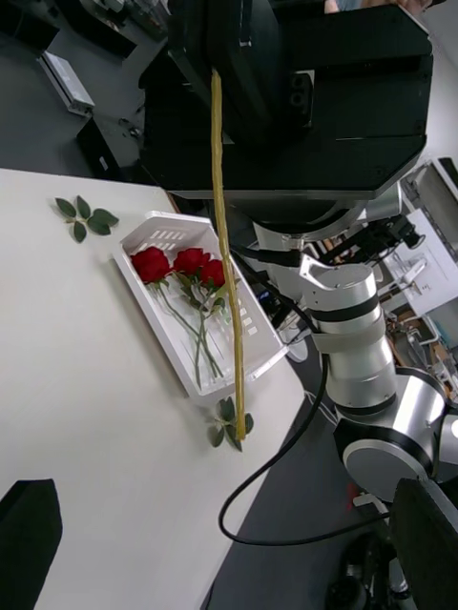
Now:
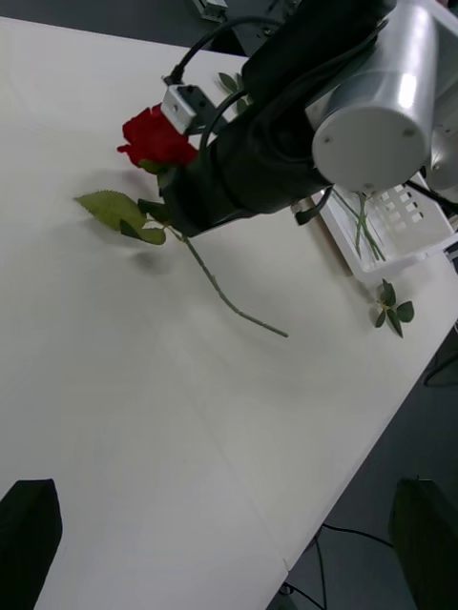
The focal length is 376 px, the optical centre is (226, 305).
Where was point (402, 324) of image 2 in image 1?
[241, 438]
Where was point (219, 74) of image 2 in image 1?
[57, 200]
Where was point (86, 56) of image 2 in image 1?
out of view
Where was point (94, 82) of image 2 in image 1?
out of view
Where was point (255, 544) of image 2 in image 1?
out of view
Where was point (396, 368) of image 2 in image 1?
[234, 487]
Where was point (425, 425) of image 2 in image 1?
[288, 503]
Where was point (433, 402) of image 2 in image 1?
[295, 477]
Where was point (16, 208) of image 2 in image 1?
out of view
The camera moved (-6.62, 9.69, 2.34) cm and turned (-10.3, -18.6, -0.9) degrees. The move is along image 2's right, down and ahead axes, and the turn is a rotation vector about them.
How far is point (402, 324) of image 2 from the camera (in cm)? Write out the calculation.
In image 1: (241, 438)
Lens distortion: small
With the camera's turn undone = (241, 438) rotated by (10.3, 18.6, 0.9) degrees = (364, 373)
Shift in y = 373 − 324 = 49 px
Pixels from centre = 373 − 305 = 68 px
Depth = (focal length × move down − pixels from centre × move ahead) / shift = (376 × 9.69 − 68 × 2.34) / 49 = (3643.44 − 159.12) / 49 = 3484.32 / 49 = 71.1 cm
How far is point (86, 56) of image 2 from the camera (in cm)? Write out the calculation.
In image 1: out of view, so can't triangulate
Depth by eye ≈ 51.4 cm
